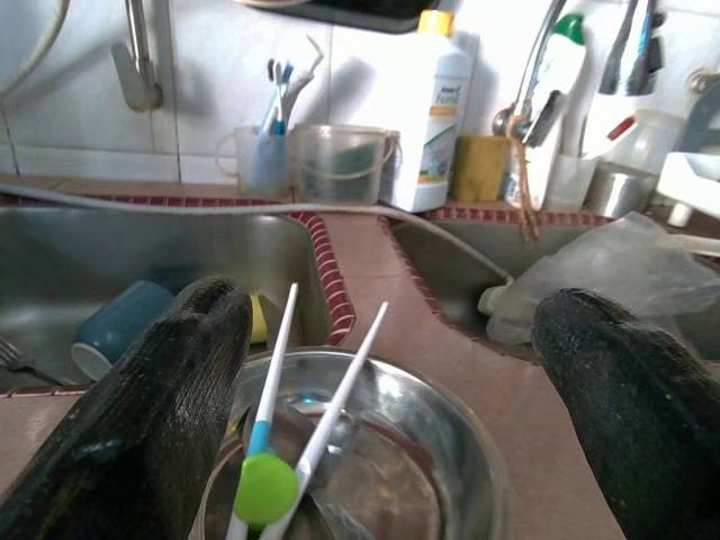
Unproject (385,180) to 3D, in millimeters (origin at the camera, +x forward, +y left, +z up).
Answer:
(551, -26, 105)

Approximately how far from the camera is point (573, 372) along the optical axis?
8.6 centimetres

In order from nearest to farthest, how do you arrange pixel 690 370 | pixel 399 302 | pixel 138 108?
pixel 690 370 → pixel 399 302 → pixel 138 108

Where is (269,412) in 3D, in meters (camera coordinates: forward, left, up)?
(0.200, 0.042, -0.064)

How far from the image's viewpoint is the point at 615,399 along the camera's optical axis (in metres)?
0.07

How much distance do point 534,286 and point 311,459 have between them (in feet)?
1.48

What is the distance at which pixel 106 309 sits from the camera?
0.45 meters

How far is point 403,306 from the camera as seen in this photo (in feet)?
1.12

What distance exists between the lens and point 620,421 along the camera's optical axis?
73 mm

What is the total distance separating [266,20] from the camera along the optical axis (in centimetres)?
51.7

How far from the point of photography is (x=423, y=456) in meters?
0.20

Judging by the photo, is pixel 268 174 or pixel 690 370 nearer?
pixel 690 370

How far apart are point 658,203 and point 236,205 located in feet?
1.88

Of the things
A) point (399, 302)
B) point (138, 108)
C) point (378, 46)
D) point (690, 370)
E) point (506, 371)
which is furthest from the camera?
point (378, 46)

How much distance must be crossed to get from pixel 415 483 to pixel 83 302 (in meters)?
0.49

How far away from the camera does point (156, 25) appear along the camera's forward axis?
499 mm

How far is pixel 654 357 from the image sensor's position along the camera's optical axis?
68 millimetres

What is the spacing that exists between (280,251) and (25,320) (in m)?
0.29

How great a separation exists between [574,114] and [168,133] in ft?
1.73

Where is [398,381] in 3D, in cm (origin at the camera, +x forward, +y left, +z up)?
(22.3, -1.7, -5.6)

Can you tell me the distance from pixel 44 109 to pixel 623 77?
61.6cm

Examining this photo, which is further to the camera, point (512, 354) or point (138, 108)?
point (138, 108)

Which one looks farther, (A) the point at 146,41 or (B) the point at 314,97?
(B) the point at 314,97
